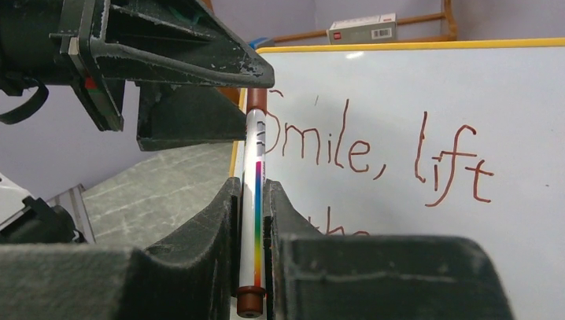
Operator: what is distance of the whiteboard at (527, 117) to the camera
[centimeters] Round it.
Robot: 26 centimeters
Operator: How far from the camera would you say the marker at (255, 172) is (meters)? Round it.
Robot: 0.15 meters
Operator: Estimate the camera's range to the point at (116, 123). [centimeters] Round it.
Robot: 19 centimeters
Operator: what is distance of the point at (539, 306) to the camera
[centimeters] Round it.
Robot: 25 centimeters
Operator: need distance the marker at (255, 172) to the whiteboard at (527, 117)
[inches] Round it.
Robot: 9 inches
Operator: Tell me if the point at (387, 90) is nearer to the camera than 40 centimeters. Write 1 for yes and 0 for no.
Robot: 1
